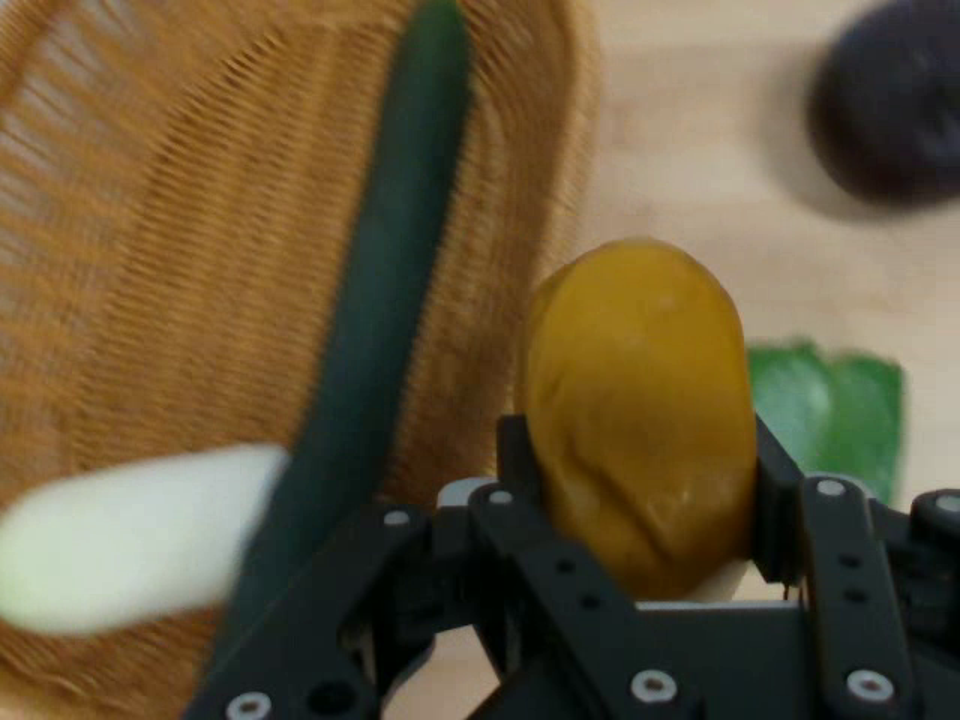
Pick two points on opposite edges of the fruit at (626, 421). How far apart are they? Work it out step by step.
Actual span ~ 4.1 cm
Edges: (530, 436), (752, 403)
Span in the image = sqrt((752 - 530)**2 + (436 - 403)**2) = 224 px
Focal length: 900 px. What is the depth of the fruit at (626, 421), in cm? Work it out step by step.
Distance from the camera = focal length * actual span / span in the image = 900 * 4.1 / 224 = 16.5 cm
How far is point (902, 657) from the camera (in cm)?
9.7
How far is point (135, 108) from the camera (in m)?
0.419
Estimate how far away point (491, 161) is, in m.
0.388
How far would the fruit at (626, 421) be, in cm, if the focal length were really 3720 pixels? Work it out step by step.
Distance from the camera = focal length * actual span / span in the image = 3720 * 4.1 / 224 = 68.1 cm
